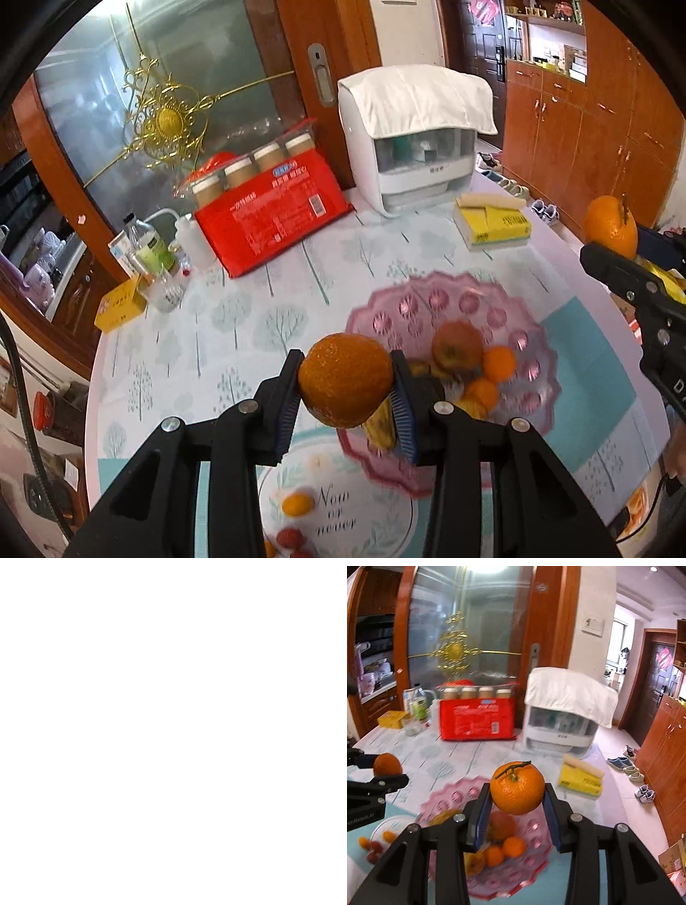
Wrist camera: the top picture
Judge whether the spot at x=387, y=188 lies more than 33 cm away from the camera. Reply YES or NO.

YES

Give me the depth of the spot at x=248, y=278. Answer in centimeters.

50.3 cm from the camera.

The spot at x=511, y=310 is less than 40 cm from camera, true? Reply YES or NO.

YES

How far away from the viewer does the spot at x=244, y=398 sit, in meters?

Roughly 0.350 m from the viewpoint.

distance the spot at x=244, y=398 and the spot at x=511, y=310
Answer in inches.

Just about 15.5 in.

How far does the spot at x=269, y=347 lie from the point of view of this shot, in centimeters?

Maybe 39.9 cm.

